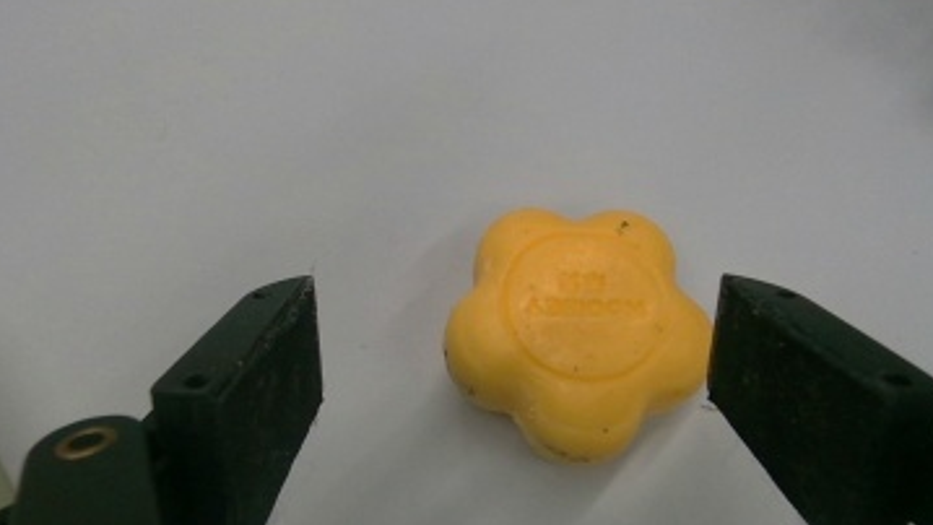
the yellow flower-shaped soap bar @ 578,331 width: 6 cm
range to the yellow flower-shaped soap bar @ 578,331: 13 cm
